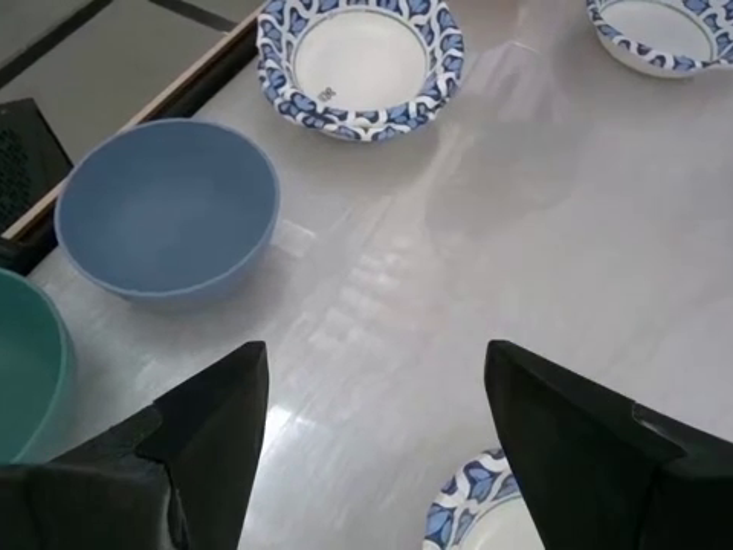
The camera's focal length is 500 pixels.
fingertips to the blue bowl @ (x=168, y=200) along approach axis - 30.7 centimetres
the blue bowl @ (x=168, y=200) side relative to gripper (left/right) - left
